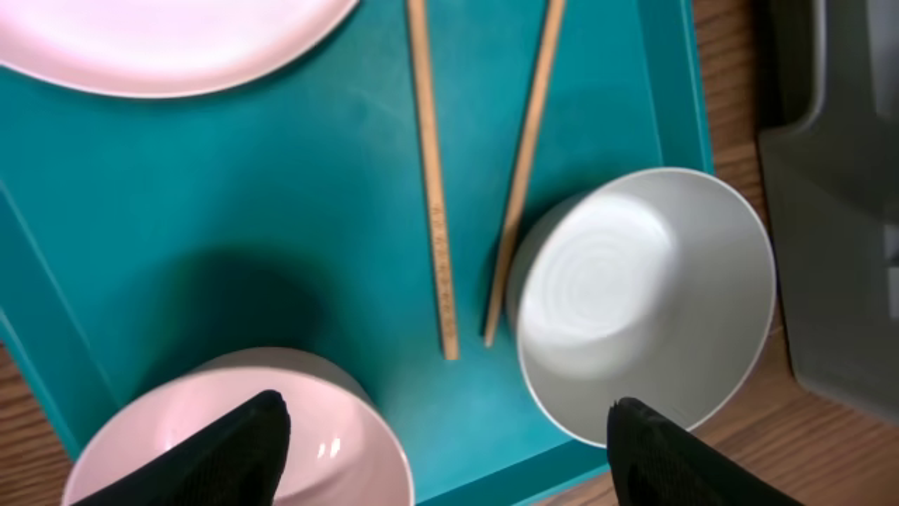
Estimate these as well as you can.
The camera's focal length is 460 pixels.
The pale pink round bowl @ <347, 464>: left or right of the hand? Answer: Left, that's it.
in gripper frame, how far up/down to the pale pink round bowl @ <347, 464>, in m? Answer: It's 0.106 m down.
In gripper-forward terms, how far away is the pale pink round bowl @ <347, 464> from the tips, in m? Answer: 0.074 m forward.
